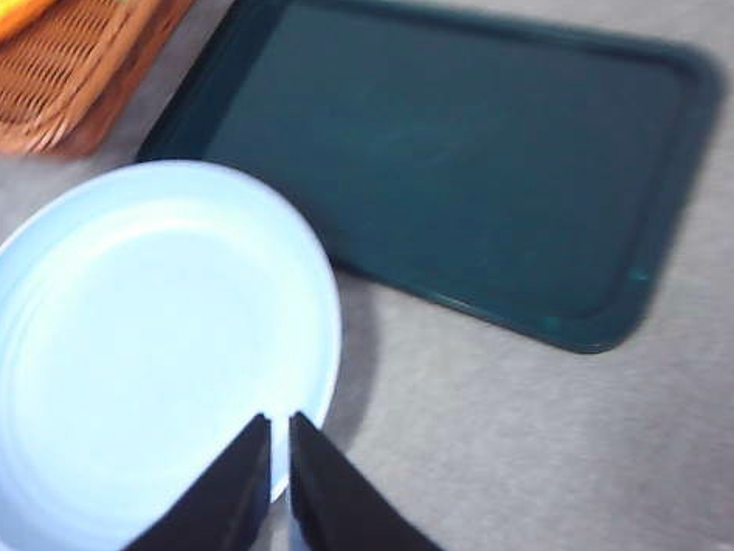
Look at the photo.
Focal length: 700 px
Prompt: Tapping the brown wicker basket @ (38, 84) on its right edge sends it which way, toward the centre or away from the centre of the image?
Response: away from the centre

Prompt: Which way must the camera pan, right or left, for the brown wicker basket @ (38, 84) to leave the frame without ever passing the middle?
Response: right

Prompt: With pixel x increasing to the right, is the image centre's x minus the light-blue plate @ (159, 309)'s x-coordinate negative or positive?
Response: positive

